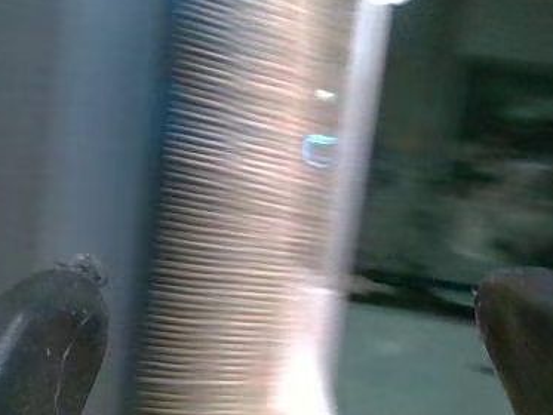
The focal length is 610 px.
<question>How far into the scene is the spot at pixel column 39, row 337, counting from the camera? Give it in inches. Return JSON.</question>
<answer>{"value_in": 2.7}</answer>
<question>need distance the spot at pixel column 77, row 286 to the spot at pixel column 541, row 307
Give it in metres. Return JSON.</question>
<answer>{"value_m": 0.062}</answer>
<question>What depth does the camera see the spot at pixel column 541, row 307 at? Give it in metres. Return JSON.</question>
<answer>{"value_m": 0.078}</answer>
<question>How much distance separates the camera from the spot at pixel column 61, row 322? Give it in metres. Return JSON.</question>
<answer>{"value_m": 0.074}</answer>
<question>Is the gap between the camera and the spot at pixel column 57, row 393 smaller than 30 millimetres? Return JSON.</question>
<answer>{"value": false}</answer>
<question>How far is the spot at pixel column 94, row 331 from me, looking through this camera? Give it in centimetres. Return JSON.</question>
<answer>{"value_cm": 8.2}</answer>
